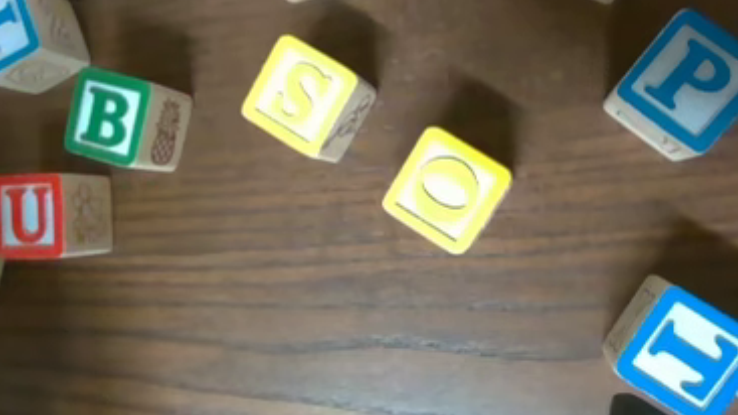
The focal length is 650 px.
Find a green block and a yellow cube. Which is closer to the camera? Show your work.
Green block: pixel (113, 95), depth ≈ 22.5 cm
Yellow cube: pixel (453, 182), depth ≈ 19.5 cm
Compare the depths: 19.5 < 22.5
Closer to the camera: yellow cube
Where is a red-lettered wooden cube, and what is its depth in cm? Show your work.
Location: (51, 206)
Edges: (53, 174), (53, 258)
Span in pixels = 258 - 174 = 84 px
Real span ≈ 3.0 cm
Depth = focal length · real span / span in pixels = 650 · 3.0 / 84 = 23.2 cm
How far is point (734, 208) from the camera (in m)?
0.203
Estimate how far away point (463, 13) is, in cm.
22.3
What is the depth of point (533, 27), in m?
0.217
